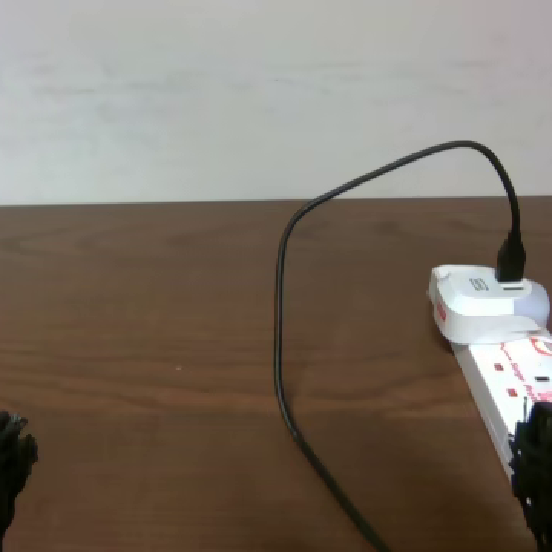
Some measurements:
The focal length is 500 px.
the white adapter seen at 483,295 forward separation from the gripper tips along the gripper's axis - 21.8 cm
finger-to-socket seen at 528,361 gap - 26.8 cm
the white adapter seen at 483,295 left or right of hand - right
